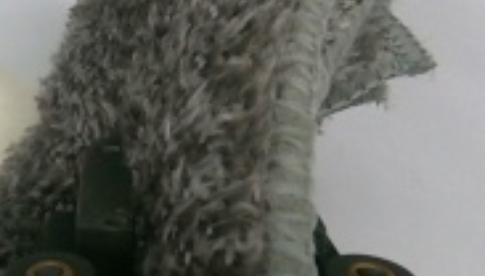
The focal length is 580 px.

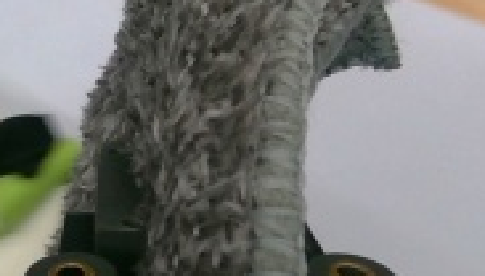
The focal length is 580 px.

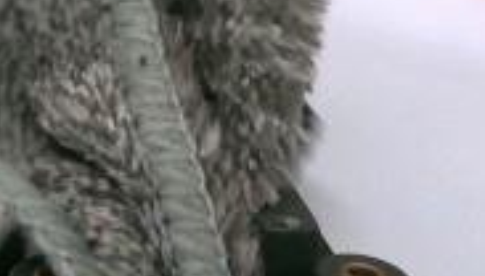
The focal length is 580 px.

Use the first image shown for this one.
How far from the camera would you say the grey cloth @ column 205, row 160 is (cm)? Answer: 7.5 centimeters
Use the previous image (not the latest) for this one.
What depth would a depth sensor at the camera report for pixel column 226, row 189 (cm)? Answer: 7.4 centimeters
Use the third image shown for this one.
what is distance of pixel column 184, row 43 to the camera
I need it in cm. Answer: 8.7 centimeters
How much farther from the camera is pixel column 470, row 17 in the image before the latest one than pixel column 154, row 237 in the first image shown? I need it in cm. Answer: 29.8 centimeters
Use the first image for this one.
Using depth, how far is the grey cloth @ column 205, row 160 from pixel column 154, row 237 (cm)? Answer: 1.3 centimeters
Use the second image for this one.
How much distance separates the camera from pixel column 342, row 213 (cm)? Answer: 30.3 centimeters
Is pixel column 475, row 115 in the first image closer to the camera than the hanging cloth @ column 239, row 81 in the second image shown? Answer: nope
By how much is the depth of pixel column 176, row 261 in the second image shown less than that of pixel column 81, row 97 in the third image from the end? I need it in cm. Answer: 2.7 centimeters
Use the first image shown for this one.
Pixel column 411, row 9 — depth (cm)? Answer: 21.8 centimeters
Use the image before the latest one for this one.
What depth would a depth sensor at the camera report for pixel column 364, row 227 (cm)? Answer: 29.9 centimeters
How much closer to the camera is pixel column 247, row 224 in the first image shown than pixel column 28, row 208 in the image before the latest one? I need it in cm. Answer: 12.6 centimeters
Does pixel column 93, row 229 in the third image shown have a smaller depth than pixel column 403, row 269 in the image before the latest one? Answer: yep
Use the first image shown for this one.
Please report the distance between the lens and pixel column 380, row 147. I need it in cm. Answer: 20.6 centimeters
